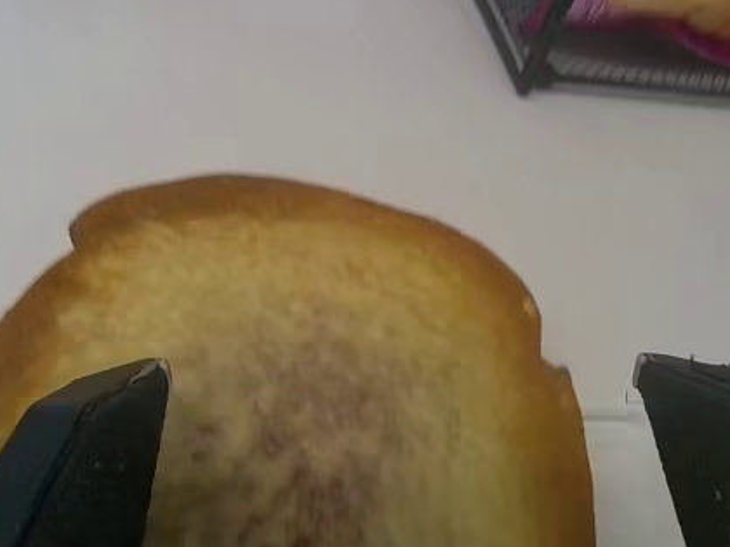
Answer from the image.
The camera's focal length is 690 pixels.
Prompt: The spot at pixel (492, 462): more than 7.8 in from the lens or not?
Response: No.

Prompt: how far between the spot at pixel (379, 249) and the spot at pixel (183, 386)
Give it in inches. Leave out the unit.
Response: 2.0

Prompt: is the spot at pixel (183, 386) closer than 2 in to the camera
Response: No.

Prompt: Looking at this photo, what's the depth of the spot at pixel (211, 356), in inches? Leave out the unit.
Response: 4.7

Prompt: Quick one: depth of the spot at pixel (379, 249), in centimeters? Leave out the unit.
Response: 14.5

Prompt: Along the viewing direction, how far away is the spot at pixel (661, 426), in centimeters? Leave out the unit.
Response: 9.4

